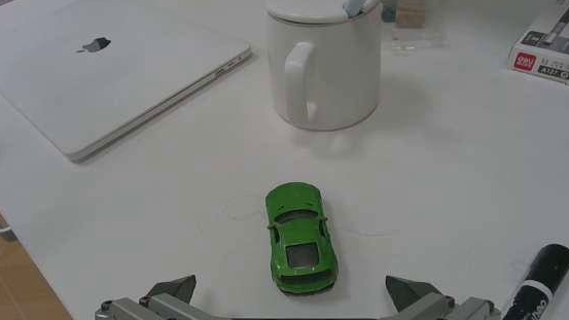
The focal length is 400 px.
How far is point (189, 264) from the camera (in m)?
0.257
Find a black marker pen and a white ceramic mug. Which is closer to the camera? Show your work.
Black marker pen: pixel (531, 294), depth ≈ 20.5 cm
White ceramic mug: pixel (323, 49), depth ≈ 27.5 cm
Compare the depths: 20.5 < 27.5
Answer: black marker pen
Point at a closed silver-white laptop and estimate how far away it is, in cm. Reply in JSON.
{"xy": [103, 69], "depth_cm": 41.2}
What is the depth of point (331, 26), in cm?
26.5
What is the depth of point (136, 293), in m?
0.247
